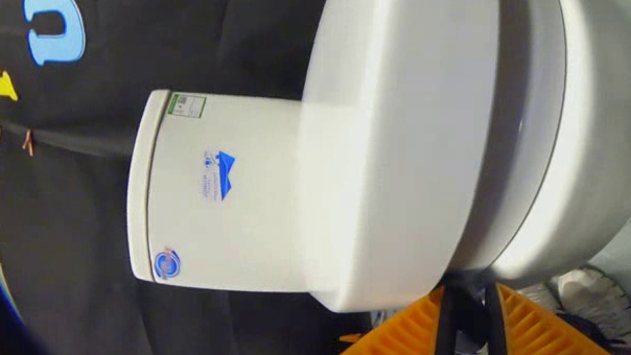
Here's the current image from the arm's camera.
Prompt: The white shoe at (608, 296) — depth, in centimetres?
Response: I'd say 31.4cm.

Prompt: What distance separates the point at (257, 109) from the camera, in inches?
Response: Roughly 22.6in from the viewpoint.

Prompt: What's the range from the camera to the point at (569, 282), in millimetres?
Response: Somewhere near 367mm.

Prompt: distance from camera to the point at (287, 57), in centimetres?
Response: Its depth is about 79.6cm.

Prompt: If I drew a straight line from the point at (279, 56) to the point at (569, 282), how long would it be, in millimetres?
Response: Roughly 801mm in a straight line.

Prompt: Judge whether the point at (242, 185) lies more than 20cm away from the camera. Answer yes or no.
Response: Yes

